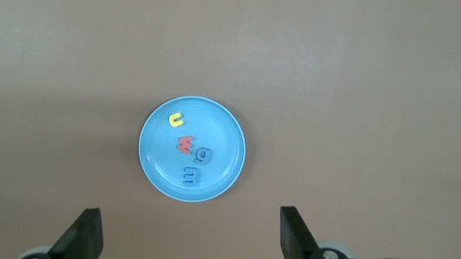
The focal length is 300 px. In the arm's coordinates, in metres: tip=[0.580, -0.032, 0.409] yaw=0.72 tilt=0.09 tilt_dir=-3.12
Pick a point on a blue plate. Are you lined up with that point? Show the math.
Blue plate: at (191, 143)
Spot straight below the gripper: (219, 120)
Gap right in the image ≈ -0.054 m
Gap up in the image ≈ -0.043 m
Image right, in the arm's axes = (cos(yaw), sin(yaw)) = (cos(0.72), sin(0.72)) = (0.752, 0.659)
Image up, in the arm's axes = (-sin(yaw), cos(yaw)) = (-0.659, 0.752)
Move = gap right * image right + gap up * image up = -0.054 * (0.752, 0.659) + (-0.043) * (-0.659, 0.752) = (-0.012, -0.068) m
New position = tip + move = (0.580, -0.032) + (-0.012, -0.068) = (0.568, -0.100) m
Distance to move = sqrt((-0.012)^2 + (-0.068)^2) = 0.069 m
Lined up (within 0.02 m)? 0.069 >= 0.02, so no
